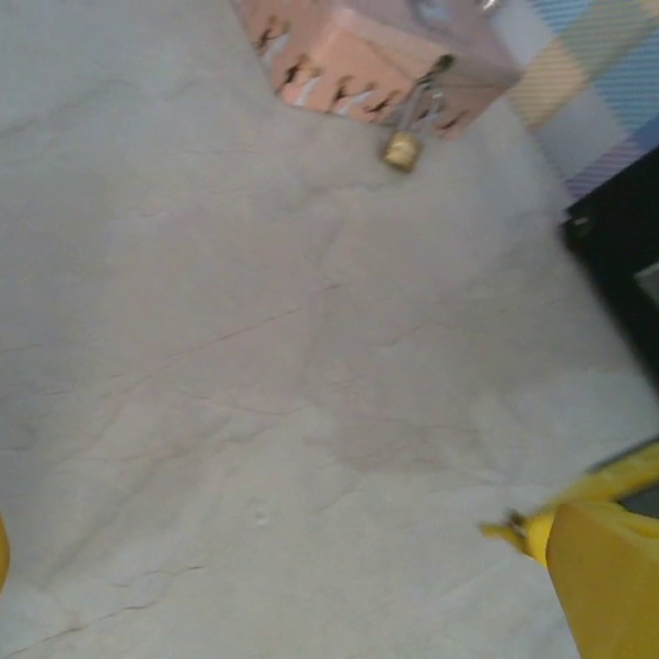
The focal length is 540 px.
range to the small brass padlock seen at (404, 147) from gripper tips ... 421 mm
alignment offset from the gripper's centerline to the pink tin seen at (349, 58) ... Right by 57 mm, up by 80 mm
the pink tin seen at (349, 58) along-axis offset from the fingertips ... 378 mm
